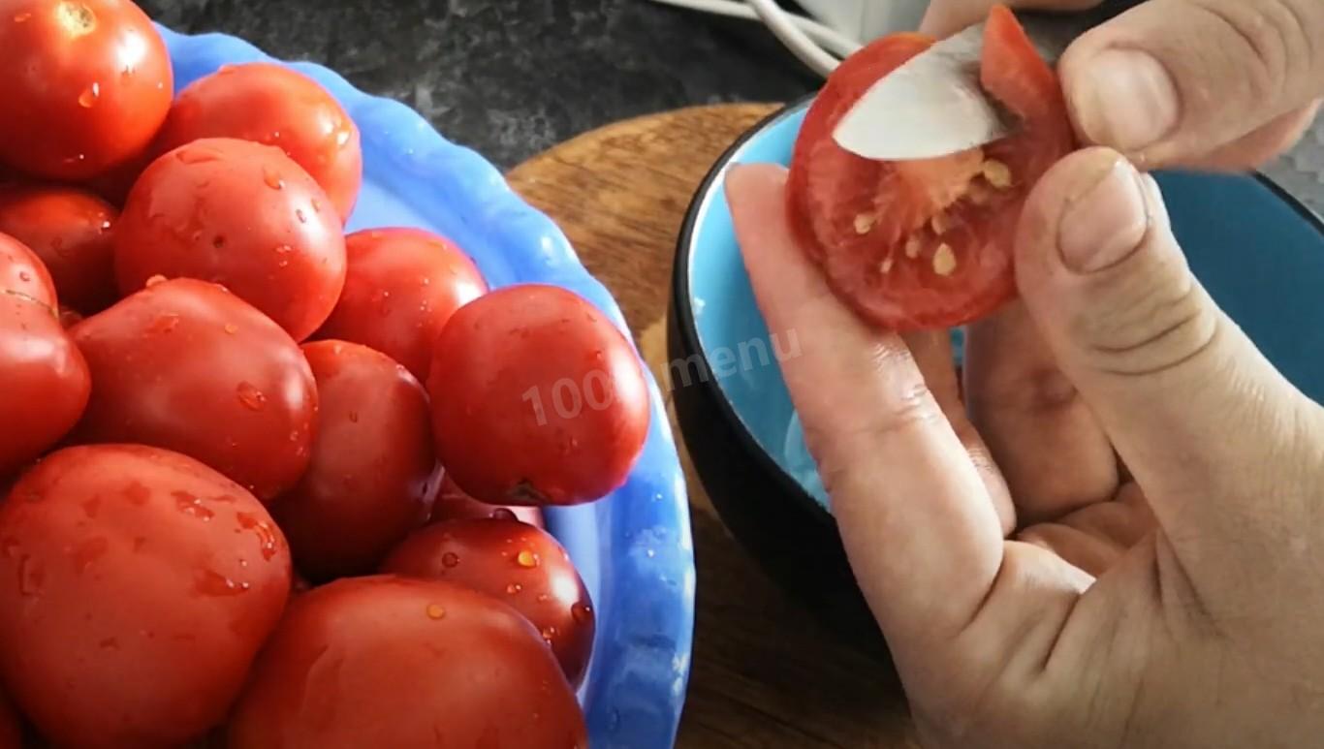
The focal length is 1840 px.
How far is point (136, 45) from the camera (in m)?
0.357
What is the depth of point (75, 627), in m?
0.265
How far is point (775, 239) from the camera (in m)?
0.333
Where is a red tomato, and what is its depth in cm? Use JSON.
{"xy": [200, 382], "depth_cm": 30.1}
